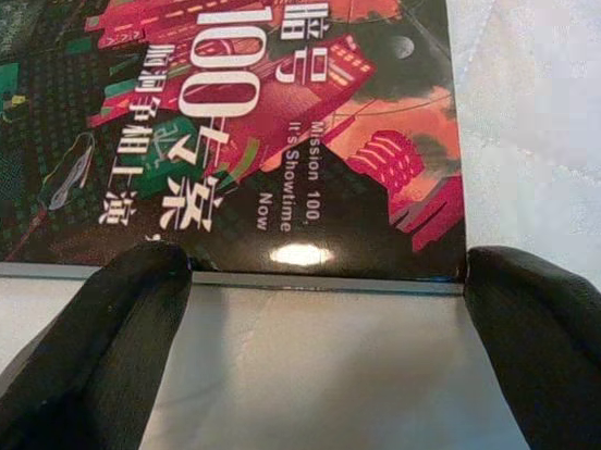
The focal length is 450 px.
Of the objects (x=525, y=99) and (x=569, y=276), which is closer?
(x=569, y=276)

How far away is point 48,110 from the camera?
0.419 feet

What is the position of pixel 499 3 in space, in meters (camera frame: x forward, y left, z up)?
(0.141, -0.064, 0.071)

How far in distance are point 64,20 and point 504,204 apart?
15.0 cm

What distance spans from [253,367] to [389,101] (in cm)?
7.6

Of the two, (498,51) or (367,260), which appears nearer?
(367,260)

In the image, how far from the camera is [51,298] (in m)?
0.116

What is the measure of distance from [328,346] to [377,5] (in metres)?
0.099

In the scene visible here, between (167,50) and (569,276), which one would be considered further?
(167,50)

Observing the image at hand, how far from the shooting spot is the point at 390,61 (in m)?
0.122

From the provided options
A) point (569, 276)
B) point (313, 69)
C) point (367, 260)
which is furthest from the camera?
point (313, 69)

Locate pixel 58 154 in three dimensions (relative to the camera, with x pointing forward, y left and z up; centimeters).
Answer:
(12.0, 6.7, 1.9)

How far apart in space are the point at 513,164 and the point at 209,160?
8.1 cm

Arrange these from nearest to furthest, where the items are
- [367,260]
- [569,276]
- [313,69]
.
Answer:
[569,276] < [367,260] < [313,69]

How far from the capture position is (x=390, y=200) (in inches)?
4.12

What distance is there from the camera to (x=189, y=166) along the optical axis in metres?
0.114

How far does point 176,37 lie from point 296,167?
0.062m

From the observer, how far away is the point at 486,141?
0.123 m

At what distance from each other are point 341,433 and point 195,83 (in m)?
0.099

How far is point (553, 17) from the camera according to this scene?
0.136 m

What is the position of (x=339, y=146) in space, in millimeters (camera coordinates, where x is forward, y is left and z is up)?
(112, -10, 20)

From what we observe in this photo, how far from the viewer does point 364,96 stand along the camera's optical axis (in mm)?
118

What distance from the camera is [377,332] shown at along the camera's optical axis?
0.107 metres
